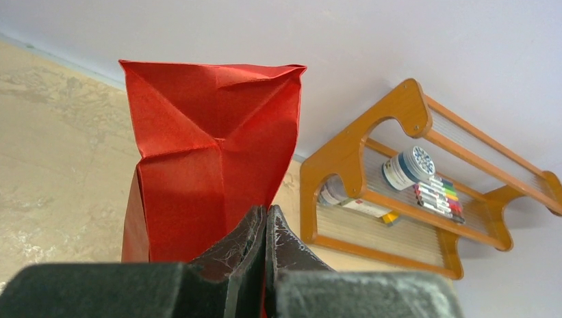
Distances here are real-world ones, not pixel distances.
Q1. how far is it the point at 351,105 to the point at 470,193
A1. approx. 42.0 centimetres

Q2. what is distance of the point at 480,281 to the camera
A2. approx. 74.1 centimetres

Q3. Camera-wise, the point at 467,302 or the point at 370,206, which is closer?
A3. the point at 370,206

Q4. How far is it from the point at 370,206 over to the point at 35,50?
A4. approx. 68.2 centimetres

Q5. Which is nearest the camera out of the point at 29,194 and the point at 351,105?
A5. the point at 29,194

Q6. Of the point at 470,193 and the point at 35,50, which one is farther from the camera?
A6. the point at 470,193

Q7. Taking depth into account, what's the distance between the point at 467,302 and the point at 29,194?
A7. approx. 94.9 centimetres

